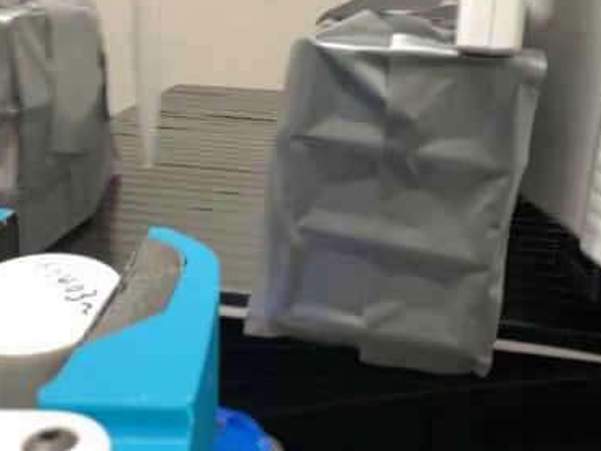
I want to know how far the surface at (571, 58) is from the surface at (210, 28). 71.8cm
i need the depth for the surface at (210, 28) 92.4cm
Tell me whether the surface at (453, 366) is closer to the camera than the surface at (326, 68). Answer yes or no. No
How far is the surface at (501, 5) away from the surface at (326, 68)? 6.0cm
